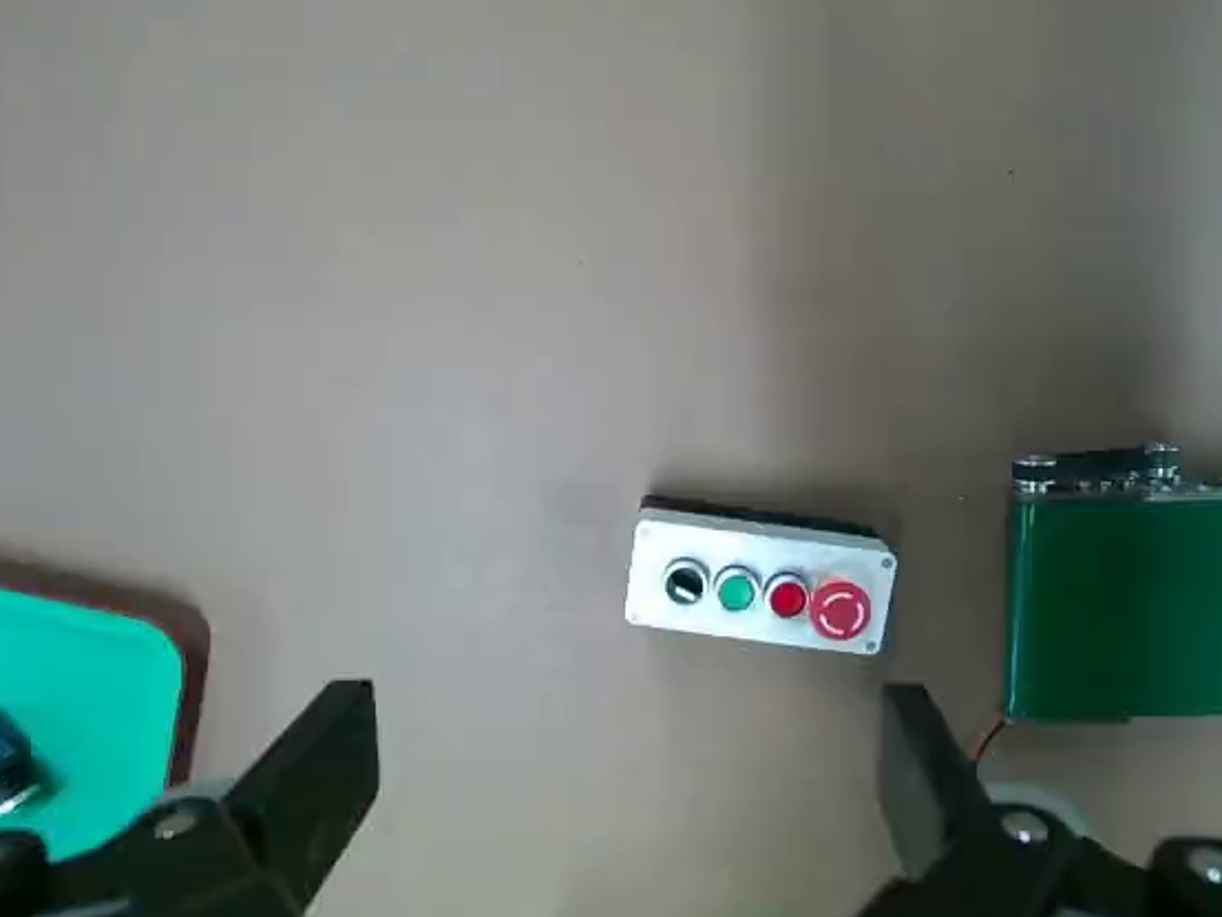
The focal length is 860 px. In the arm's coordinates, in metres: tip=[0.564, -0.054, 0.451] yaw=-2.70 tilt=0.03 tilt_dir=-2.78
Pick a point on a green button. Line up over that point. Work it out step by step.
Green button: pixel (736, 588)
Spot straight below the gripper: (660, 408)
Gap right in the image ≈ 0.048 m
Gap up in the image ≈ -0.108 m
Image right, in the arm's axes = (cos(yaw), sin(yaw)) = (cos(-2.70), sin(-2.70)) = (-0.904, -0.427)
Image up, in the arm's axes = (-sin(yaw), cos(yaw)) = (0.427, -0.904)
Move = gap right × image right + gap up × image up = 0.048 × (-0.904, -0.427) + (-0.108) × (0.427, -0.904) = (-0.090, 0.077) m
New position = tip + move = (0.564, -0.054) + (-0.090, 0.077) = (0.474, 0.023) m
Length of the move = √((-0.090)² + 0.077²) = 0.118 m
Lined up already (within 0.02 m)? 0.118 ≥ 0.02, so no
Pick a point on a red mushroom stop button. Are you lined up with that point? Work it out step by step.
Red mushroom stop button: pixel (840, 610)
Spot straight below the gripper: (660, 408)
Gap right in the image ≈ 0.114 m
Gap up in the image ≈ -0.120 m
Image right, in the arm's axes = (cos(yaw), sin(yaw)) = (cos(-2.70), sin(-2.70)) = (-0.904, -0.427)
Image up, in the arm's axes = (-sin(yaw), cos(yaw)) = (0.427, -0.904)
Move = gap right × image right + gap up × image up = 0.114 × (-0.904, -0.427) + (-0.120) × (0.427, -0.904) = (-0.154, 0.060) m
New position = tip + move = (0.564, -0.054) + (-0.154, 0.060) = (0.410, 0.006) m
Length of the move = √((-0.154)² + 0.060²) = 0.165 m
Lined up (within 0.02 m)? 0.165 ≥ 0.02, so no
